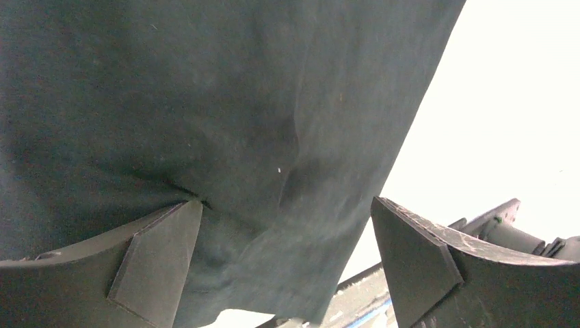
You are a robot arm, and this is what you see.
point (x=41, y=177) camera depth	101 mm.
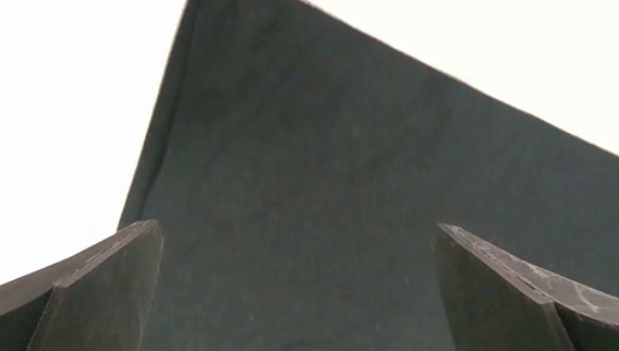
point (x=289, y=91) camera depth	216 mm.
